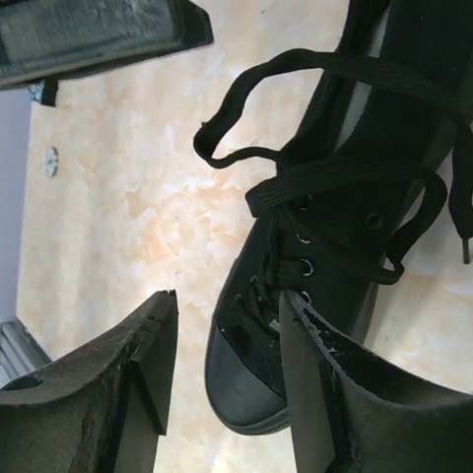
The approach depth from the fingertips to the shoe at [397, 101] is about 63mm.
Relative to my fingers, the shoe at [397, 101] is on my right.
